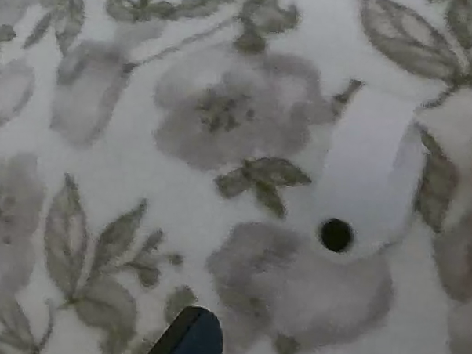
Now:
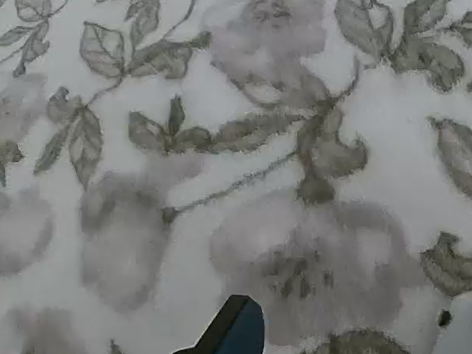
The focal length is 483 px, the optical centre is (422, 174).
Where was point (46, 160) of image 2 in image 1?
[35, 36]
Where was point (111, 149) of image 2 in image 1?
[90, 22]
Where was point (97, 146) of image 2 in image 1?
[79, 21]
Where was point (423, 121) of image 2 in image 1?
out of view
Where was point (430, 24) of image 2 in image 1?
out of view
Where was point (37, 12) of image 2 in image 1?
out of view
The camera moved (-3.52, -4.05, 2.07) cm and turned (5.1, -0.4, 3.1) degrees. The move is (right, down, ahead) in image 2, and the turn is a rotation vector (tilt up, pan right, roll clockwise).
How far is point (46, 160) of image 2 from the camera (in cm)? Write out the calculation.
In image 1: (35, 36)
Lens distortion: too large to triangulate
Depth ≈ 18.0 cm
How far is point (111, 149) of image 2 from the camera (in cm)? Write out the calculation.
In image 1: (90, 22)
Lens distortion: too large to triangulate
Depth ≈ 18.4 cm
